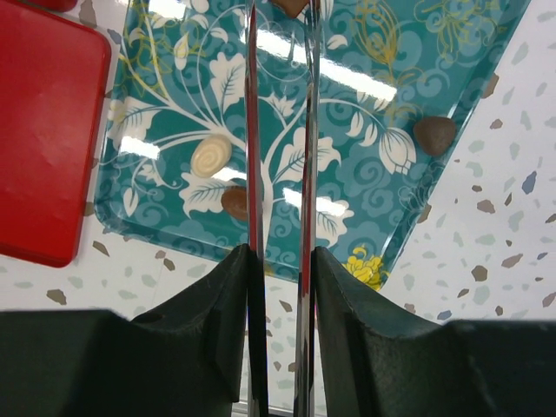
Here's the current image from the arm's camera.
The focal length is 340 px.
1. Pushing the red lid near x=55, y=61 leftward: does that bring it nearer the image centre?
No
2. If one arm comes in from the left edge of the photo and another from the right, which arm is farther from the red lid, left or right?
Right
